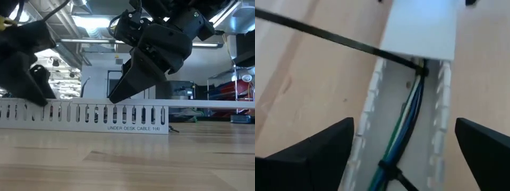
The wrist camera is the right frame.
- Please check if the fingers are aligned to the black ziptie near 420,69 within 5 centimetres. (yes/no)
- Yes
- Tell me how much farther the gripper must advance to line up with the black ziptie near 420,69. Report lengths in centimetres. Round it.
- About 7 centimetres
